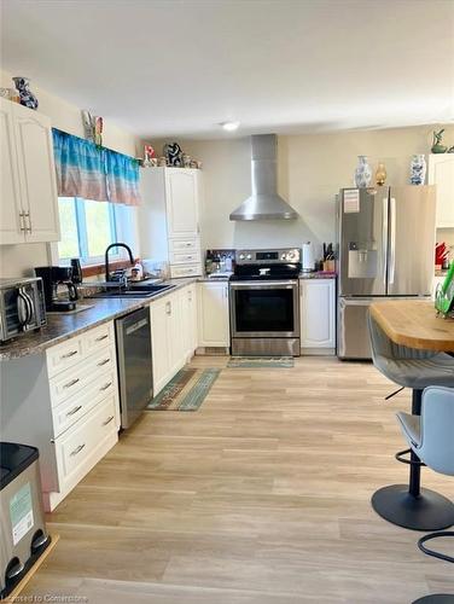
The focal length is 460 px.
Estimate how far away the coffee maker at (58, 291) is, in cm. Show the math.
Opposite edges: (56, 266), (56, 311)
Actual size ≈ 30.1 cm
Size in the image = 311 − 266 = 45 px
Depth = focal length × actual size / size in the image = 460 × 30.1 / 45 = 307.7 cm
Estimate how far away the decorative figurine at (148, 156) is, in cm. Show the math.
Opposite edges: (149, 144), (149, 166)
Actual size ≈ 23.1 cm
Size in the image = 166 − 144 = 22 px
Depth = focal length × actual size / size in the image = 460 × 23.1 / 22 = 483.0 cm
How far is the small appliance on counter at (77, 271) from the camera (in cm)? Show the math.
Opposite edges: (75, 258), (78, 284)
Actual size ≈ 18.8 cm
Size in the image = √((78 − 75)² + (284 − 258)²) = 26 px
Depth = focal length × actual size / size in the image = 460 × 18.8 / 26 = 332.6 cm
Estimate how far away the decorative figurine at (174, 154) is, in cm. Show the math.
Opposite edges: (174, 142), (174, 167)
Actual size ≈ 27.4 cm
Size in the image = 167 − 142 = 25 px
Depth = focal length × actual size / size in the image = 460 × 27.4 / 25 = 504.2 cm
